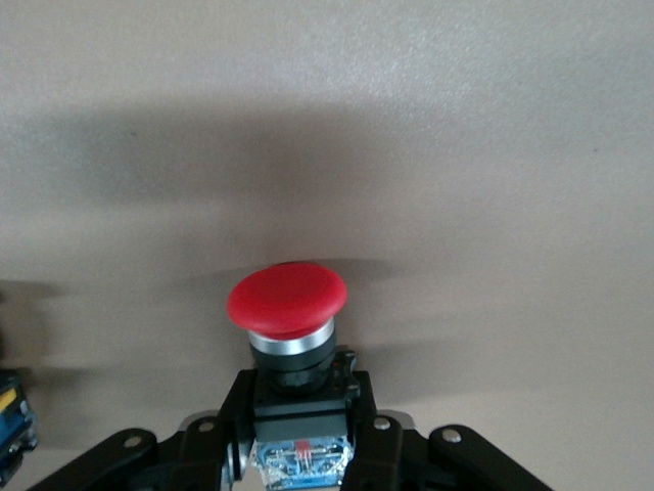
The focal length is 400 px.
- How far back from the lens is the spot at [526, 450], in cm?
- Approximately 18.1 centimeters.
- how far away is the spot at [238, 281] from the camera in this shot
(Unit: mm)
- The depth is 149 millimeters.
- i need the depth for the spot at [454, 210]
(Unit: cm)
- Somewhere near 14.2 centimeters.
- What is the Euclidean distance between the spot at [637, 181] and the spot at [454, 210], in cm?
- I get 6.7 centimeters.
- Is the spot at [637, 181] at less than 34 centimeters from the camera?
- Yes
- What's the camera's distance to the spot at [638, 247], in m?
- Roughly 0.149 meters from the viewpoint.
